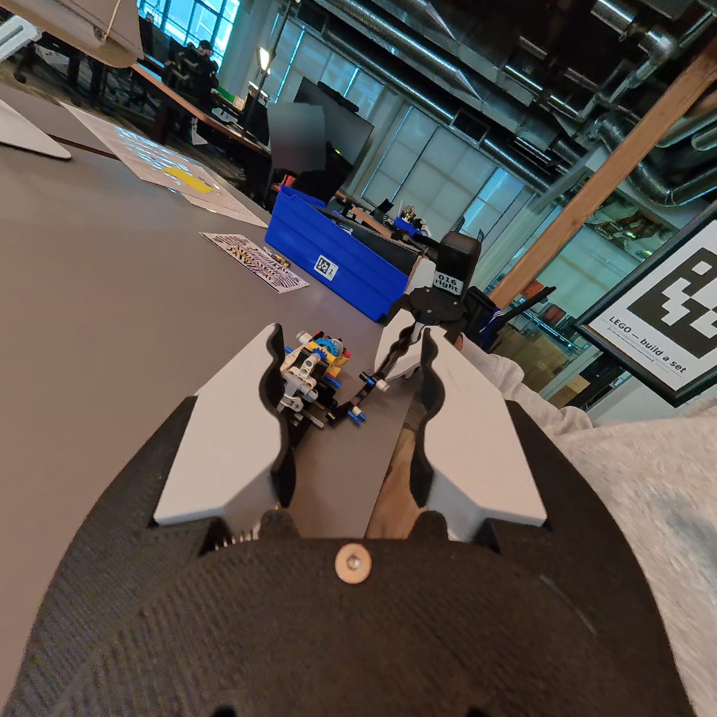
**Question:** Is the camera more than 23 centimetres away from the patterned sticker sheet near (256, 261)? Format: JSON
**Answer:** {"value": true}

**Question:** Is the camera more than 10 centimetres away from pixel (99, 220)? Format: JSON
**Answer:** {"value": true}

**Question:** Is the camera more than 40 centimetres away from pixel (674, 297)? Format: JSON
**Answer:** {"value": true}

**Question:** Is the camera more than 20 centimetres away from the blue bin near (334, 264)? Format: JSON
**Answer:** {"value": true}

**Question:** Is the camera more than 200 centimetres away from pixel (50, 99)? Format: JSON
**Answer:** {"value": true}

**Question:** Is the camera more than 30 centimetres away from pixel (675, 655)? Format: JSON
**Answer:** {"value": false}

